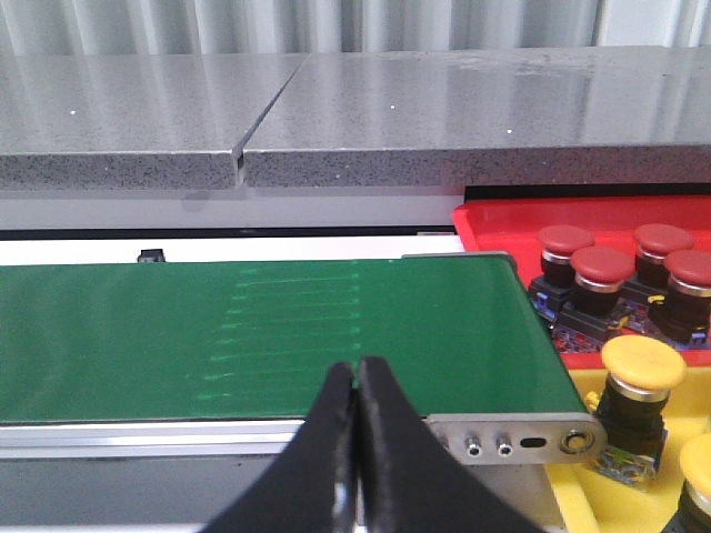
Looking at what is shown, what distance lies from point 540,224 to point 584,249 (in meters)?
0.187

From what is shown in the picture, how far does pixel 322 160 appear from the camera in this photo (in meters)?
0.518

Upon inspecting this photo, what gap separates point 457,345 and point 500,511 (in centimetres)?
23.7

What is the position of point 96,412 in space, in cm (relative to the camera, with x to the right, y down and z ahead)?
(-12.1, 7.5, 26.0)

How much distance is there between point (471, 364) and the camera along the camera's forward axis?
0.282 metres

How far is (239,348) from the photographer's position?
29.9cm

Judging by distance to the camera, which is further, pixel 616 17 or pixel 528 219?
pixel 616 17

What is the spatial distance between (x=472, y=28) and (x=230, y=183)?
72.8 centimetres

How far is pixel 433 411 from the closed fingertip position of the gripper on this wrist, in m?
0.148

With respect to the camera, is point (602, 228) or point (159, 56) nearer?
point (602, 228)

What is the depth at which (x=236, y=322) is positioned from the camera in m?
0.320

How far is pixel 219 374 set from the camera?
281 millimetres

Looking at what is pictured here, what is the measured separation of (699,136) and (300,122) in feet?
1.290

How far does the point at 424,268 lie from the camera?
1.209ft

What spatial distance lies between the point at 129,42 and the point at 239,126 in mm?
640

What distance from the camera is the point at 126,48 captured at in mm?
1082

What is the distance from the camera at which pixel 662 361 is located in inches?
10.54

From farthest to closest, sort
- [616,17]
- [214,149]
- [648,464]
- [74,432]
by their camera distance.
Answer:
1. [616,17]
2. [214,149]
3. [648,464]
4. [74,432]

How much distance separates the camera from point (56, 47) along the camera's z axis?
1.089m

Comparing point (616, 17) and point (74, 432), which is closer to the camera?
point (74, 432)

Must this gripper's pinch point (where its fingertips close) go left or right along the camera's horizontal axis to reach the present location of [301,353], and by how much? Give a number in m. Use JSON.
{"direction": "left", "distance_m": 0.030}

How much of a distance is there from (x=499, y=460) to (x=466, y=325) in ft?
0.264

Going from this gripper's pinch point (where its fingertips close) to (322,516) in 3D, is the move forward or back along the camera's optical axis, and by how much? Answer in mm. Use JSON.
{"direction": "back", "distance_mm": 54}

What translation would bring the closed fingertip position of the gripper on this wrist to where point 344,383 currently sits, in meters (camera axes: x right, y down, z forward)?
(-0.004, -0.008, -0.017)

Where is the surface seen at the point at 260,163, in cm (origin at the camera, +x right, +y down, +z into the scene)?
(-8.7, -8.6, 52.1)

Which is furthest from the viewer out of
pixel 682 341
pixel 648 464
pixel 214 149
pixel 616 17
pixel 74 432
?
pixel 616 17

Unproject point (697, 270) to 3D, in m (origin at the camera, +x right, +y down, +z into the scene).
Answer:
(0.213, 0.010, 0.340)
